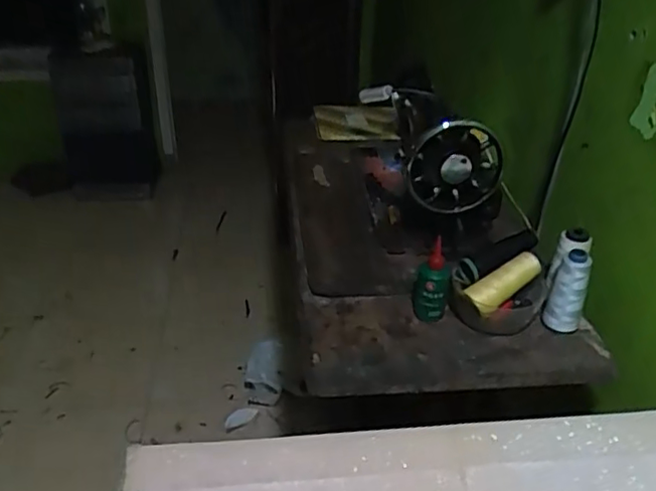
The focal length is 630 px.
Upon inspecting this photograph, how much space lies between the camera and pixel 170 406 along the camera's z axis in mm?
1662

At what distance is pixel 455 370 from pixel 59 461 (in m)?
1.120

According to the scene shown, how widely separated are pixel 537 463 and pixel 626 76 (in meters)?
0.487

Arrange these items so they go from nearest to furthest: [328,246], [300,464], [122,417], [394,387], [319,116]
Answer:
[300,464]
[394,387]
[328,246]
[319,116]
[122,417]

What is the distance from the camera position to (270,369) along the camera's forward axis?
1.601m

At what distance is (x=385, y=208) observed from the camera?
1005 mm

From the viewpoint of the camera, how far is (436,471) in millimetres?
624

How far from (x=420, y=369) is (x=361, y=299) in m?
0.146

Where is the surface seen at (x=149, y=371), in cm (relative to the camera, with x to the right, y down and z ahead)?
(-50.2, 35.5, 175.8)

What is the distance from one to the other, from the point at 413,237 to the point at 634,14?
1.340ft

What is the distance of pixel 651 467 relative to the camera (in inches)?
24.53

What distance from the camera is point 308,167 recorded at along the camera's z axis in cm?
114.7

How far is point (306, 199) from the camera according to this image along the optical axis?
3.601 feet

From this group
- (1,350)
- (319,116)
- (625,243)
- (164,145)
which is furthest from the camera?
(164,145)

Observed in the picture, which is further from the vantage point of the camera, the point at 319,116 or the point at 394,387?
the point at 319,116

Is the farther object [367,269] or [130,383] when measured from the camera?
[130,383]

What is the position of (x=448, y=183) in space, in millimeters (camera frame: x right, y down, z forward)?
(163, -84, 849)

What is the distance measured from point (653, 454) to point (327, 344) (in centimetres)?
38.2

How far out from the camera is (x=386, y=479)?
2.018 ft

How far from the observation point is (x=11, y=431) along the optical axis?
155.3 cm

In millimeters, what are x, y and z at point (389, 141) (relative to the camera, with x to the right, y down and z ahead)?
(123, -207, 1244)

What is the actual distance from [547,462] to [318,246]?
445 mm

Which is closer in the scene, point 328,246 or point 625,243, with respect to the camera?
point 625,243
